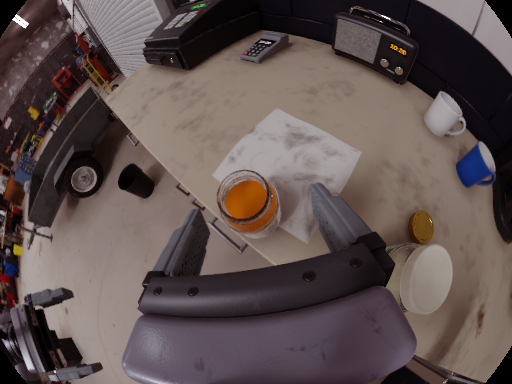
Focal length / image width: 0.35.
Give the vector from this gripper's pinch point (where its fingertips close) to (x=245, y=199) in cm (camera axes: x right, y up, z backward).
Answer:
(-1.4, 0.7, -6.8)

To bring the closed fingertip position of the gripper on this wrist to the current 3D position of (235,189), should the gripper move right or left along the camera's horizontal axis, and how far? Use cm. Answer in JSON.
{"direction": "left", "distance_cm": 2.7}

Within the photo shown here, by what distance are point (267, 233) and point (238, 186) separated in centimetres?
7.3

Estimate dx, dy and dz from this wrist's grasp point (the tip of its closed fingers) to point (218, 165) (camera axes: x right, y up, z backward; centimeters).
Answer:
(-6.9, 6.4, -16.8)

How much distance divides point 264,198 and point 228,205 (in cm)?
4.6

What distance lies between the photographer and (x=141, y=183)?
1254 millimetres

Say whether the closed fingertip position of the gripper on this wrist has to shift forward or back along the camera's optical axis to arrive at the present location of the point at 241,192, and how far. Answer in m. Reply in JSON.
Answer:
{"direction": "forward", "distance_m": 0.072}

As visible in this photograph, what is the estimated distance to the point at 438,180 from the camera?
24.3 cm

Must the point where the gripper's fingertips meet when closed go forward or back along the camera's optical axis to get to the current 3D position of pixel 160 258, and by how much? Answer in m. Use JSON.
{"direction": "back", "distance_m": 0.058}

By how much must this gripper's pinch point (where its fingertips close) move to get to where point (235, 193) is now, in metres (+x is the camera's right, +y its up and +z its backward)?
(-0.027, 0.014, -0.073)

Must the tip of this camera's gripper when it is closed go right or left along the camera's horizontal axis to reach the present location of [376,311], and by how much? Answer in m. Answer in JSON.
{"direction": "right", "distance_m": 0.033}

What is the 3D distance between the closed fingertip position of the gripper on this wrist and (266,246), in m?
0.12

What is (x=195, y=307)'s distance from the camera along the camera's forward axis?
0.169 feet

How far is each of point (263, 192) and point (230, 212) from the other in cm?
4.7

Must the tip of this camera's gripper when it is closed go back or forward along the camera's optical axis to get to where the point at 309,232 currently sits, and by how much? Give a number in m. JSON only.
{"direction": "forward", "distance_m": 0.102}

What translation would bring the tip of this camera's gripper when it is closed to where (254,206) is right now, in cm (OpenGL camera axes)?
(-0.3, -0.2, -6.3)

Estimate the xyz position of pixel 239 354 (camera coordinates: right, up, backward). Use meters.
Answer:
(-0.004, -0.043, -0.034)

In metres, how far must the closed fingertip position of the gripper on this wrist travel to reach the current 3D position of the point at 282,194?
0.14

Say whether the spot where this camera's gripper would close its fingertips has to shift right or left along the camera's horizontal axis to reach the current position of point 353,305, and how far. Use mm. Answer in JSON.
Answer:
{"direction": "right", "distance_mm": 27}

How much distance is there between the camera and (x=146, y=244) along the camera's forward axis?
1.25 meters
